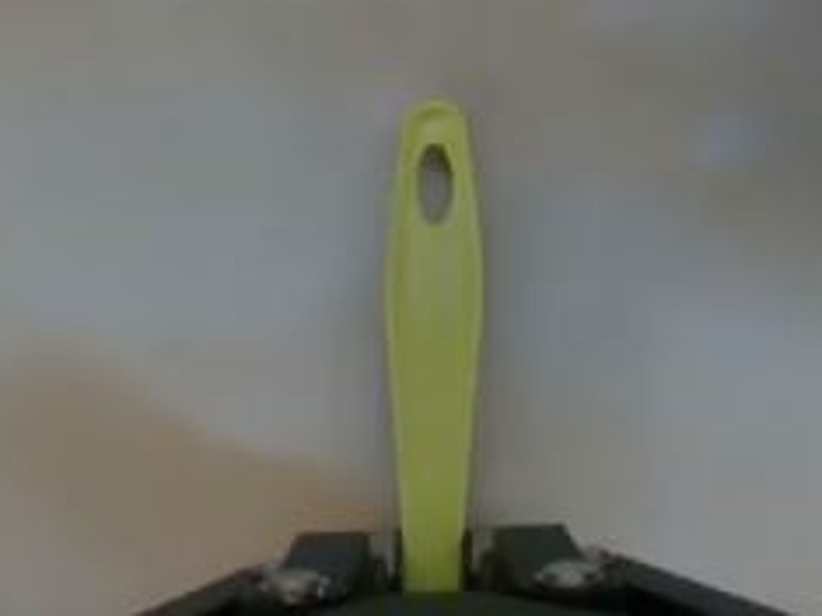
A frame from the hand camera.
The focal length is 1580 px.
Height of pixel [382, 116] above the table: 0.0 centimeters
